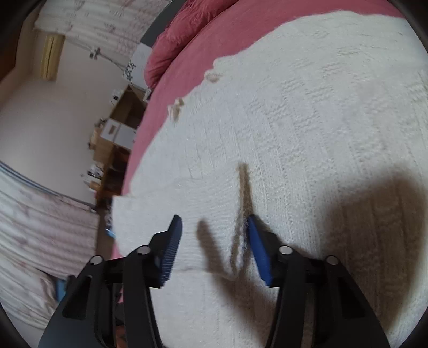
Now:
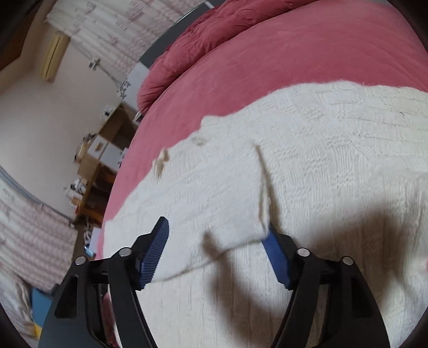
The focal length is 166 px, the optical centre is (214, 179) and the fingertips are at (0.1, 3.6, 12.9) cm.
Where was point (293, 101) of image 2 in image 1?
[299, 29]
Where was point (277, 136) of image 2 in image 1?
[289, 54]
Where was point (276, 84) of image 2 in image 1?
[282, 22]
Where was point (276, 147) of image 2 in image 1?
[290, 61]
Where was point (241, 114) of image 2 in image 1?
[252, 48]
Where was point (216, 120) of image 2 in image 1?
[228, 58]
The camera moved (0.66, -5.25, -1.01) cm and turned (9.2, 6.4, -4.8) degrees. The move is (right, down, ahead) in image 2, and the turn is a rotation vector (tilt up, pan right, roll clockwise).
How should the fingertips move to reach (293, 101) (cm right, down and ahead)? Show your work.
Match in image 1: (299, 29)
Lens distortion: too large to triangulate
Depth ≈ 14.5 cm
Right of the camera ≈ 8.3 cm
Down from the camera ≈ -8.1 cm
From the fingertips = (right, down, depth) − fingertips = (8.3, -8.1, 14.5) − (0.1, 3.6, 12.9) = (8.2, -11.7, 1.6) cm
If I closed now, would that point be between the fingertips? no
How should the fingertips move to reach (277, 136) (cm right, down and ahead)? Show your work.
Match in image 1: (289, 54)
Lens distortion: too large to triangulate
Depth ≈ 14.5 cm
Right of the camera ≈ 6.0 cm
Down from the camera ≈ -4.0 cm
From the fingertips = (right, down, depth) − fingertips = (6.0, -4.0, 14.5) − (0.1, 3.6, 12.9) = (5.9, -7.6, 1.6) cm
If I closed now, would that point be between the fingertips? no
